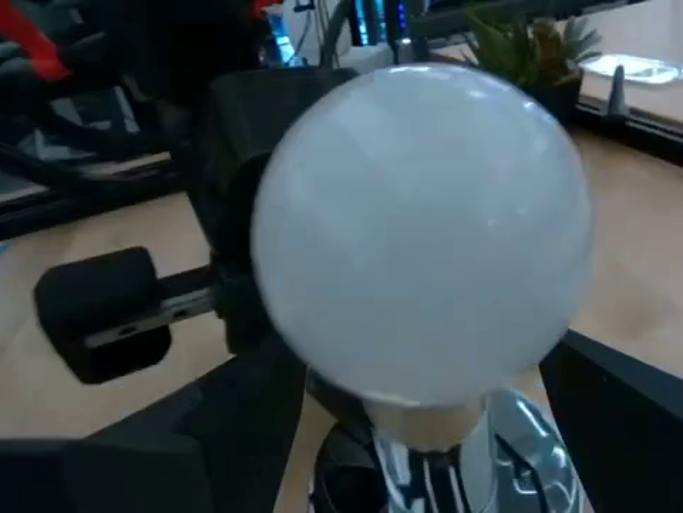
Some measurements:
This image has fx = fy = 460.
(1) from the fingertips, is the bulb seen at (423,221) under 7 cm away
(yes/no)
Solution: yes
